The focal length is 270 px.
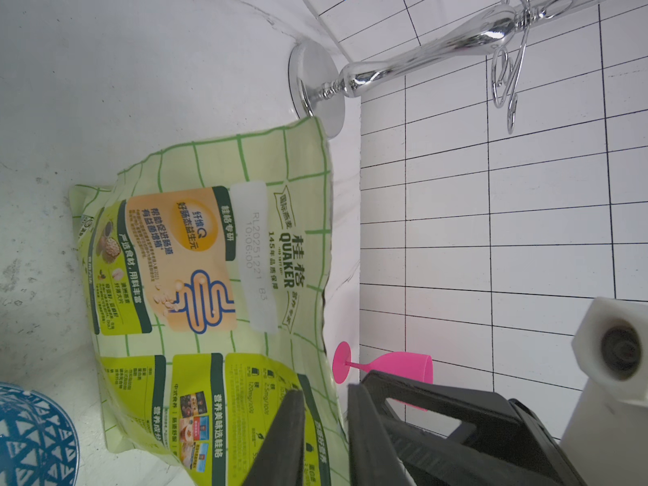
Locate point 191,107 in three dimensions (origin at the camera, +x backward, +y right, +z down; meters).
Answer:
(-0.286, -0.142, -0.135)

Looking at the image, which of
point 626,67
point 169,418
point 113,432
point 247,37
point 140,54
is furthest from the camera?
point 626,67

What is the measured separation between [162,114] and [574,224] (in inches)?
24.53

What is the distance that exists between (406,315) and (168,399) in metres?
0.546

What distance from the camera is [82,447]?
20.4 centimetres

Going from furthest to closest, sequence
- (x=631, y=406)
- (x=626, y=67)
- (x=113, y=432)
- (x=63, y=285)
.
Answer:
(x=626, y=67), (x=113, y=432), (x=63, y=285), (x=631, y=406)

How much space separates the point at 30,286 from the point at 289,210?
215 millimetres

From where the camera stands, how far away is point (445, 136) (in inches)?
23.25

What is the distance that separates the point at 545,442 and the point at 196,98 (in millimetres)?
373

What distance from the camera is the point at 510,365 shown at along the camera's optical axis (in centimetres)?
51.4

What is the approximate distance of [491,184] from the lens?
0.543 m

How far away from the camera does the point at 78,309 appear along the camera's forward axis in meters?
0.204

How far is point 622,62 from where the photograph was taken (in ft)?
1.500

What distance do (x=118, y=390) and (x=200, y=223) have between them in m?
0.127

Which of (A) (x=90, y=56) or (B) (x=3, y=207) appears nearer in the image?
(B) (x=3, y=207)

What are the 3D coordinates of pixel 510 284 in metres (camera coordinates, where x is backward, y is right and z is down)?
(-0.519, 0.344, 0.072)

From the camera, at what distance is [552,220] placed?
0.492 m

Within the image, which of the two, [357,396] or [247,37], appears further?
[247,37]

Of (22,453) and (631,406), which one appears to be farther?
(22,453)

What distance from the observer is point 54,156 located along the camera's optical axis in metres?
0.192

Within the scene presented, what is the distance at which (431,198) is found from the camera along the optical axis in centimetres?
60.0

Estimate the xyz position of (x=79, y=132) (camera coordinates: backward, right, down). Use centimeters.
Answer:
(-20.6, -19.1, -8.1)

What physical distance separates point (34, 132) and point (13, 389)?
6.20 inches
